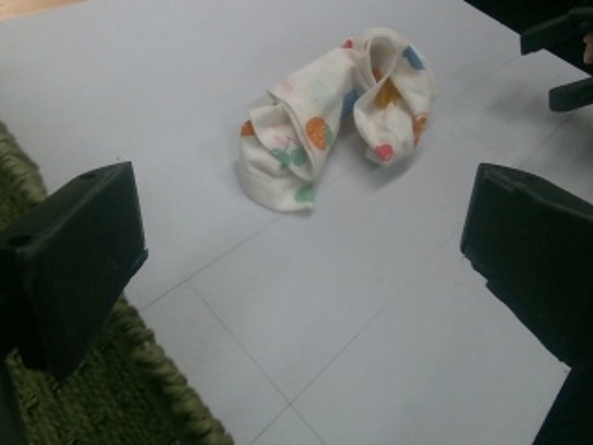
Please tell me the depth of the surface at (373, 340) as seen from the camera.
a: 245 mm
b: 445 mm
a
Please tell me the depth of the surface at (234, 104) as seen from the camera.
a: 336 mm
b: 679 mm
a
Please tell me the depth of the crumpled patterned cloth located at (336, 112) as seen from the camera.
a: 195 mm
b: 303 mm
c: 125 mm
b
Please tell me the depth of the surface at (178, 301) as seen from the camera.
a: 396 mm
b: 688 mm
c: 227 mm
c
Please tell me the depth of the surface at (403, 427) as seen from the camera.
a: 364 mm
b: 220 mm
b
Please tell me the depth of the surface at (495, 201) as seen from the camera.
a: 43 mm
b: 91 mm
b
